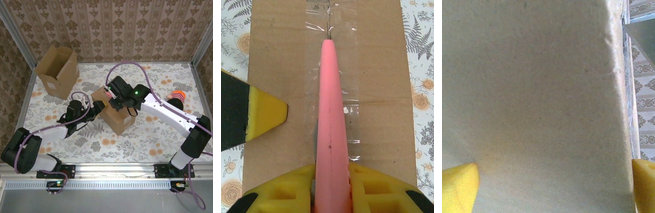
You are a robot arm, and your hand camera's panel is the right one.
Note to self: check how much farther the spot at pixel 648,76 is from the camera than the box wall located at 520,88. Answer in a sentence.
Relative to the camera, the spot at pixel 648,76 is deeper than the box wall located at 520,88 by 615 mm.
Note to self: check how much farther the spot at pixel 548,163 is from the camera than the spot at pixel 475,33. Answer in a sentence.
Relative to the camera, the spot at pixel 548,163 is deeper than the spot at pixel 475,33 by 22 mm.
Note to self: check how much farther the spot at pixel 637,14 is from the camera than the spot at pixel 531,168. Answer in a sentence.
Relative to the camera, the spot at pixel 637,14 is deeper than the spot at pixel 531,168 by 593 mm.
Camera distance of the spot at pixel 626,132? Answer in a sentence.
The spot at pixel 626,132 is at a depth of 67 mm.
At what distance from the camera does the spot at pixel 461,57 appear? Answer in a sentence.
The camera sees the spot at pixel 461,57 at a depth of 69 mm.
